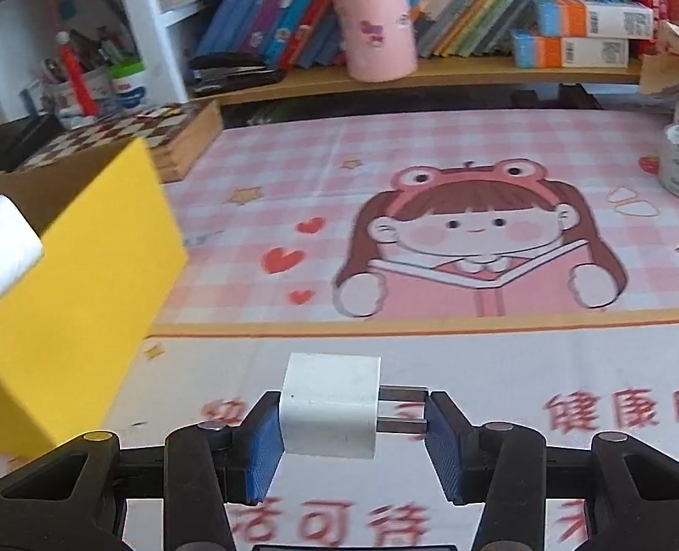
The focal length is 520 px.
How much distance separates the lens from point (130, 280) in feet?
1.148

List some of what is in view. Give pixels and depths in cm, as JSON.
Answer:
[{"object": "pink cartoon mat", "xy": [512, 262], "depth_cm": 35.8}, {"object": "small white charger", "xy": [331, 413], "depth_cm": 12.0}]

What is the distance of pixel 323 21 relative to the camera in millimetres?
636

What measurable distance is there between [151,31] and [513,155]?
1.580ft

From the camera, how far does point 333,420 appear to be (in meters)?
0.120

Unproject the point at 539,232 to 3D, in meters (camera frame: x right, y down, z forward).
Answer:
(0.154, -0.033, 0.381)

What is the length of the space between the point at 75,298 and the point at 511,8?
59.0cm

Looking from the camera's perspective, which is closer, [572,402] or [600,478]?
[600,478]

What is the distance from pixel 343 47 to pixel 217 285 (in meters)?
0.369

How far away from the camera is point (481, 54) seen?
0.621 m

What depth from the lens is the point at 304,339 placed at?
338 millimetres

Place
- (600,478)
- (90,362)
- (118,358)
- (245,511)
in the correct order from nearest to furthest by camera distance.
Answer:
(600,478) < (245,511) < (90,362) < (118,358)

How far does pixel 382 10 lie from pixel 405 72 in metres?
0.084

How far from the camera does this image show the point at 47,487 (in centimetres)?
7.2

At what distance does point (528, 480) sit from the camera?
0.237 feet

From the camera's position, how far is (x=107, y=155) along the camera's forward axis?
37.4cm

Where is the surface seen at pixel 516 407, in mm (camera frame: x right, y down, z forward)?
(95, 72, 265)

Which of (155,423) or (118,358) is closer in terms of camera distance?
(155,423)
